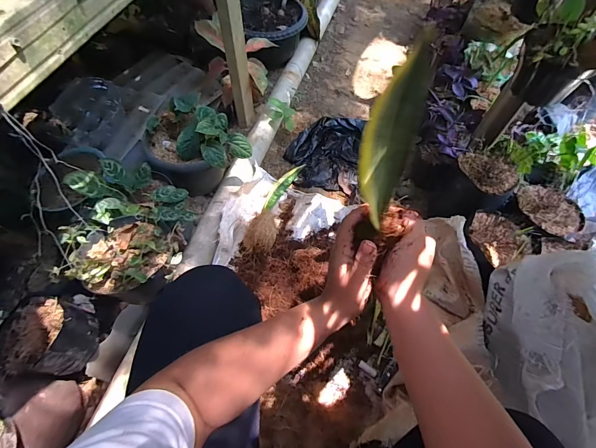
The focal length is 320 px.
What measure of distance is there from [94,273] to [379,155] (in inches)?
21.24

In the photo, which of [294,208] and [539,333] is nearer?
[539,333]

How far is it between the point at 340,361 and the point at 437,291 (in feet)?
1.032

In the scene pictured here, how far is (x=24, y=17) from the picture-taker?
14.79 inches

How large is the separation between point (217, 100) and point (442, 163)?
832mm

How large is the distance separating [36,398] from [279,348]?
0.550 m

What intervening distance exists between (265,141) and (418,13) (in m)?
1.464

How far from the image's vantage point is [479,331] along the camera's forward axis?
26.60 inches

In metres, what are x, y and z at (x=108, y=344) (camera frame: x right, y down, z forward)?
(-0.428, 0.270, 0.754)

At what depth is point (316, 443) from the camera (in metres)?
0.727

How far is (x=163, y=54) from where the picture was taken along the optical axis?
4.191ft

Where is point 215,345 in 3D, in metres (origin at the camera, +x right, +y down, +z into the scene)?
(-0.100, 0.146, 0.403)

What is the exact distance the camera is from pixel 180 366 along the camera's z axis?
1.284ft

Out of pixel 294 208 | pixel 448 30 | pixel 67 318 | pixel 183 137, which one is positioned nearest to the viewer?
pixel 67 318

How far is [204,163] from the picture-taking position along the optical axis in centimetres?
86.4

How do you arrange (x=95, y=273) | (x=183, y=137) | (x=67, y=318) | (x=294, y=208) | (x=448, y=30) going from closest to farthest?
1. (x=95, y=273)
2. (x=67, y=318)
3. (x=183, y=137)
4. (x=294, y=208)
5. (x=448, y=30)

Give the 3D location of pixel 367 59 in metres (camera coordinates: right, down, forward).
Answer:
(0.351, -0.830, 1.571)

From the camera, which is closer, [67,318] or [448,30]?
[67,318]

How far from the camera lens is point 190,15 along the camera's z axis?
1182 mm

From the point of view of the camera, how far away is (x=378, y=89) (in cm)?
145.7

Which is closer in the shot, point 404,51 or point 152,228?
point 152,228

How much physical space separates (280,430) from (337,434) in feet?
0.426

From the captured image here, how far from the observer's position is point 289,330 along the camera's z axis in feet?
1.301
